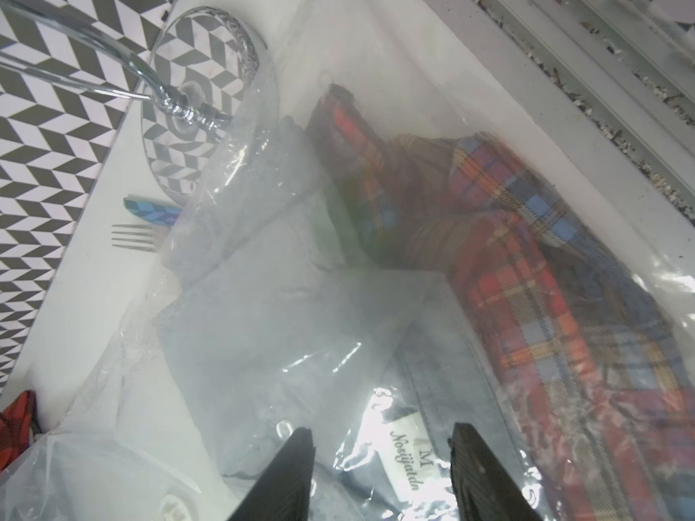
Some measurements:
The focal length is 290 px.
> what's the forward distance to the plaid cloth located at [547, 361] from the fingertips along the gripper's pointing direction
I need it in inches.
1.6 inches.
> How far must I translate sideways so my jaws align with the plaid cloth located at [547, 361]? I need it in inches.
Right 3.7 inches.
